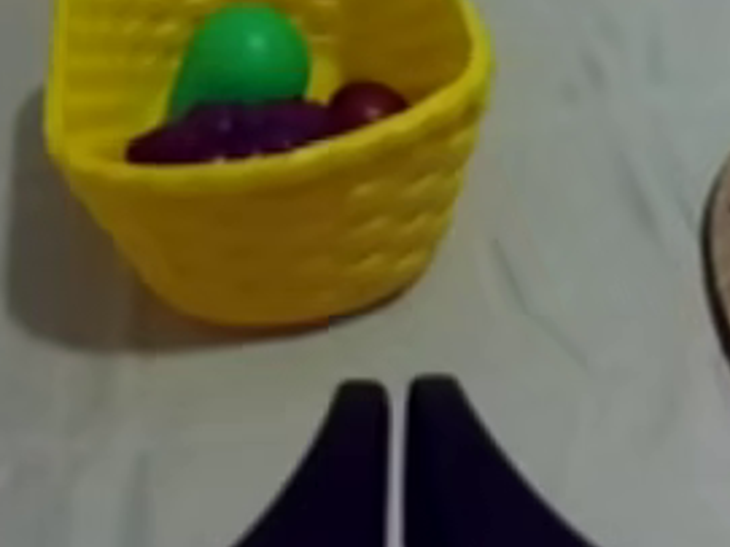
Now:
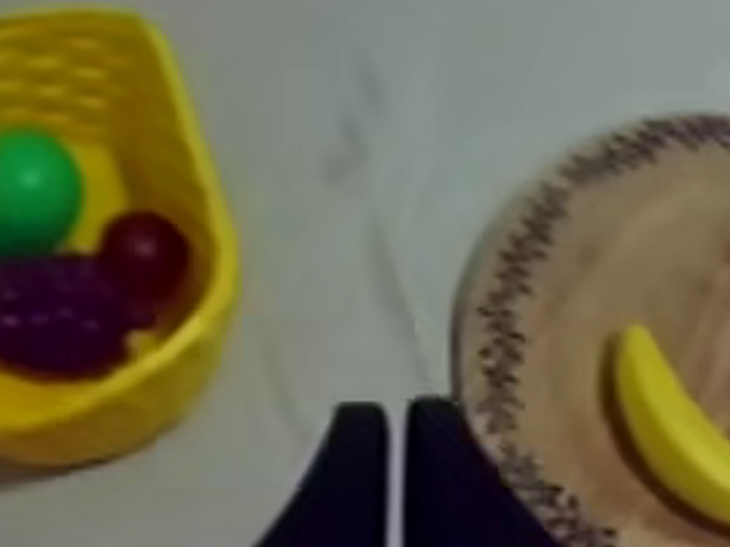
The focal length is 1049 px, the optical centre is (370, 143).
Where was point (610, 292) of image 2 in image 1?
out of view
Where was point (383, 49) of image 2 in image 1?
[621, 10]
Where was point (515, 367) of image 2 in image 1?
out of view
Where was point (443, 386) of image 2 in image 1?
[695, 278]
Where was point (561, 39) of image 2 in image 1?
out of view
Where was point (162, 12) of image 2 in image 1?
out of view
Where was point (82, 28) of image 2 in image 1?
out of view
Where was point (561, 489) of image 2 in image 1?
out of view
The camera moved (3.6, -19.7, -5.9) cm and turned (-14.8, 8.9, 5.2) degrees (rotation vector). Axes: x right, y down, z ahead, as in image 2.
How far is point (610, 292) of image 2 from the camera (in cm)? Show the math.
Match in image 1: out of view, so can't triangulate
Depth by eye ≈ 56.4 cm
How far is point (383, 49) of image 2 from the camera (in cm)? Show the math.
Match in image 1: (621, 10)
Lens distortion: small
With the camera's turn undone = (621, 10) rotated by (14.8, -8.9, -5.2) degrees = (438, -291)
Shift in y = -291 - 49 = -340 px
Pixels from centre = -291 - 143 = -434 px
Depth = (focal length × move down - pixels from centre × move ahead) / shift = (1049 × (-19.7) - (-434) × (-5.9)) / (-340) = (-20665.3 - 2560.6) / (-340) = -23225.9 / (-340) = 68.3 cm
